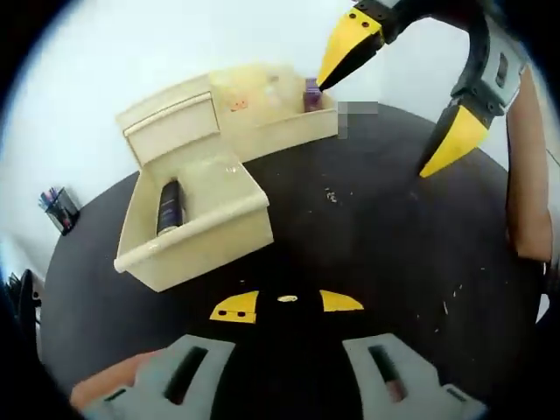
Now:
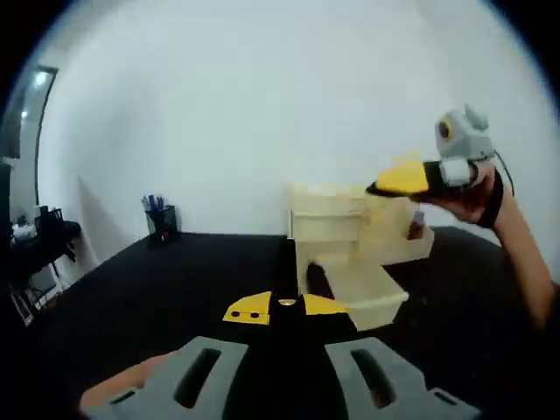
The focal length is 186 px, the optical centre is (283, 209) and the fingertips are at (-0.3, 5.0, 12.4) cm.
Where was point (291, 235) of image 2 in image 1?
[138, 159]
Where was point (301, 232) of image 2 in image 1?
[144, 149]
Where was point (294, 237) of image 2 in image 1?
[139, 159]
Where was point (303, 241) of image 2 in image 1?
[149, 159]
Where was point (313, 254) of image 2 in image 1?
[168, 170]
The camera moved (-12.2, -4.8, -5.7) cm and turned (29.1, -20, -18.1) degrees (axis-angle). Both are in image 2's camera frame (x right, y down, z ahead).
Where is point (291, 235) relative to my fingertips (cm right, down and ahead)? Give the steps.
Same point in image 1: (138, 159)
Lens distortion: too large to triangulate
Estimated depth ≈ 32.2 cm
Right of the camera = (x - centre x) * depth / focal length = (291 - 283) * 32.2 / 186 = 1.4 cm
Down from the camera = (y - centre y) * depth / focal length = (235 - 209) * 32.2 / 186 = 4.5 cm
Offset = (right, down, depth) - fingertips = (1.4, 4.5, 32.2) - (-0.3, 5.0, 12.4) = (1.7, -0.5, 19.8) cm
Between the fingers? no
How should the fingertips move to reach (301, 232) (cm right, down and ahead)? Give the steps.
Same point in image 1: (144, 149)
Lens distortion: too large to triangulate
Estimated depth ≈ 32.0 cm
Right of the camera = (x - centre x) * depth / focal length = (301 - 283) * 32.0 / 186 = 3.1 cm
Down from the camera = (y - centre y) * depth / focal length = (232 - 209) * 32.0 / 186 = 4.0 cm
Offset = (right, down, depth) - fingertips = (3.1, 4.0, 32.0) - (-0.3, 5.0, 12.4) = (3.4, -1.0, 19.6) cm
Between the fingers? no
